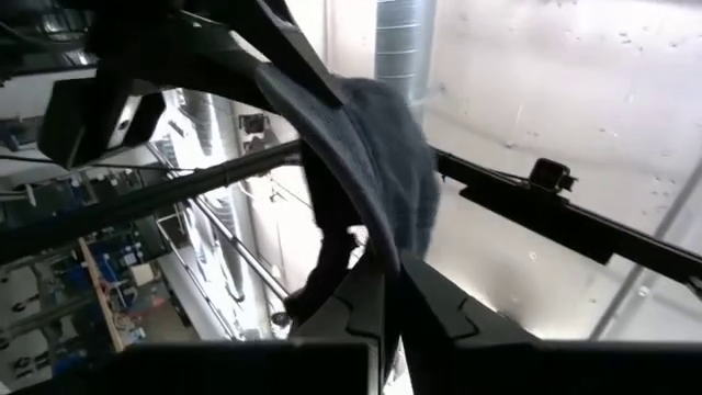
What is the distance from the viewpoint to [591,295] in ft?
6.49

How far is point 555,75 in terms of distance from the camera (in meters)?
1.73

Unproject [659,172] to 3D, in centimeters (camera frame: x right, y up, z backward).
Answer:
(137.5, 12.7, -157.8)

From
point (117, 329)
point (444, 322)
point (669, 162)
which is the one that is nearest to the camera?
point (444, 322)

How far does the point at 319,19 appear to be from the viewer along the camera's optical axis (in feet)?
9.38

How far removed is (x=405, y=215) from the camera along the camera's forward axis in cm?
12.4

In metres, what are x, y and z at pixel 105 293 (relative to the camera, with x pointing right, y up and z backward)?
(-2.988, -1.113, -4.235)

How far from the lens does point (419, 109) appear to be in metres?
2.06

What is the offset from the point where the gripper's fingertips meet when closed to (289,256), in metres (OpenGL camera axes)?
(-0.905, -0.742, -4.805)

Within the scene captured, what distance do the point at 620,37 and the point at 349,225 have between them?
1899 millimetres

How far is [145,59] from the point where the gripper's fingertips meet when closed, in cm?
11.7

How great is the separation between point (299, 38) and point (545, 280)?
7.921 feet

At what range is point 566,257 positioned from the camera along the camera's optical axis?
6.568 feet

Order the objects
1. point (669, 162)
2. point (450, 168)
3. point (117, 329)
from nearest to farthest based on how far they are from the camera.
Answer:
point (450, 168) → point (669, 162) → point (117, 329)

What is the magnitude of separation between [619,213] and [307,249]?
130.63 inches

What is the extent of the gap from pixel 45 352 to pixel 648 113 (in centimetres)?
559.2

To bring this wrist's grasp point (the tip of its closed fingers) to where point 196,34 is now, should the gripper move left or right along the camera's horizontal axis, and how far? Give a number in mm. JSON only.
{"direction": "left", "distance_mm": 68}

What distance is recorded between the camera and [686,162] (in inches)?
58.64

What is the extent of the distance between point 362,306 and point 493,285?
2.68 m

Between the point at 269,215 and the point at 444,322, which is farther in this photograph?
the point at 269,215

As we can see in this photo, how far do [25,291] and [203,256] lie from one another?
212.1 cm

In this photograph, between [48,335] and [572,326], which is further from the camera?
[48,335]

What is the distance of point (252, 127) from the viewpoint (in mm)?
4182

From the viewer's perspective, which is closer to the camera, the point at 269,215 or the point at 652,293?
the point at 652,293

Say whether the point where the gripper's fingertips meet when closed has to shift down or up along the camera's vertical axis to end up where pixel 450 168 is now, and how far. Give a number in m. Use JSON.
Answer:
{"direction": "up", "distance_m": 0.083}

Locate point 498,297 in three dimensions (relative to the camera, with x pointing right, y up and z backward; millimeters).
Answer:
(1022, -683, -2496)

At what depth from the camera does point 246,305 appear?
5.72 meters
